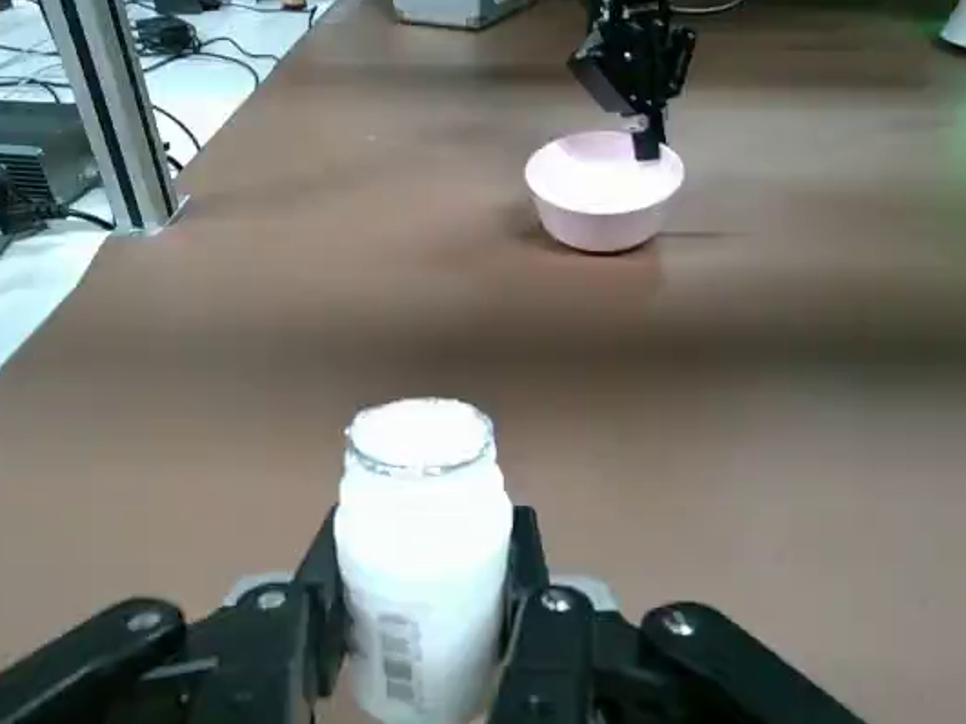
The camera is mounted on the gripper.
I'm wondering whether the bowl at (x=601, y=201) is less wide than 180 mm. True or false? True
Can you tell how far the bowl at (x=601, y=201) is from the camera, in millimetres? 532 mm
